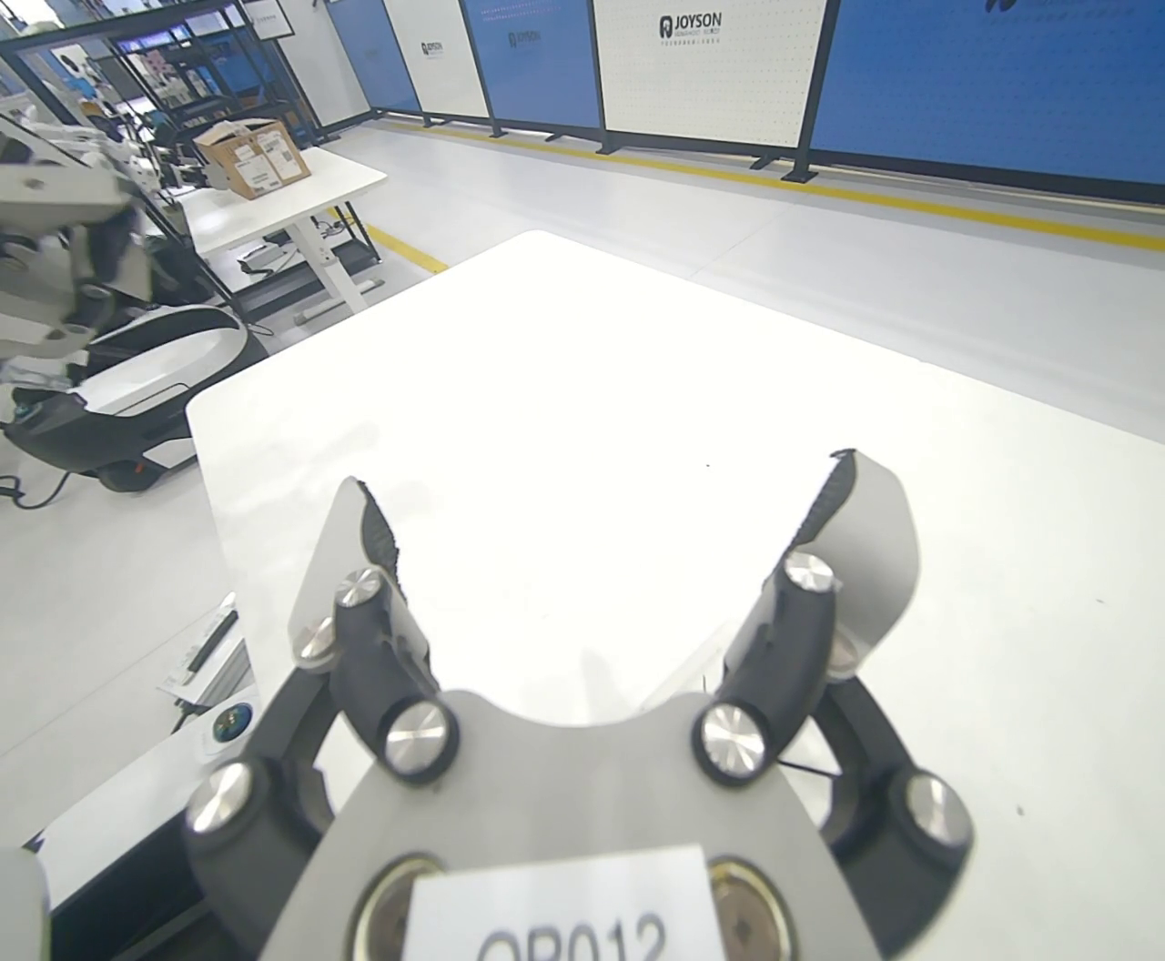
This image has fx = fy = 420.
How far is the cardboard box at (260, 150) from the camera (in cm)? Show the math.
Actual span ≈ 24.0 cm
Opposite edges: (224, 171), (289, 135)
Span in pixels = √((289 − 224)² + (171 − 135)²) = 74 px
Distance from the camera = focal length × actual span / span in pixels = 420 × 24.0 / 74 = 136.2 cm
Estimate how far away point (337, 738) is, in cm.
25.8
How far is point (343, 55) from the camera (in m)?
4.10
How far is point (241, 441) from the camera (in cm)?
46.2
